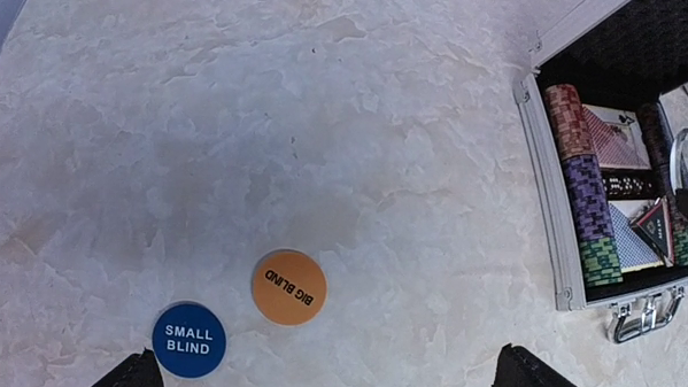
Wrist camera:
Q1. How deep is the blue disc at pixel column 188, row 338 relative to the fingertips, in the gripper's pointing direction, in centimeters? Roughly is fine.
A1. 11cm.

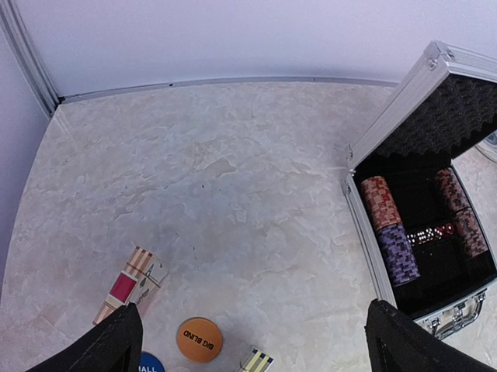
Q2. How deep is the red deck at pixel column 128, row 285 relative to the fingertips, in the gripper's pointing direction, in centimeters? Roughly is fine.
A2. 10cm.

